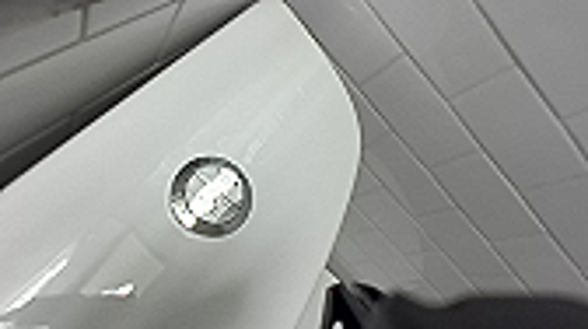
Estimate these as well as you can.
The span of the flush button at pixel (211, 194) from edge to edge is 5.8 cm.
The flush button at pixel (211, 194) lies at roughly 23.2 cm from the camera.
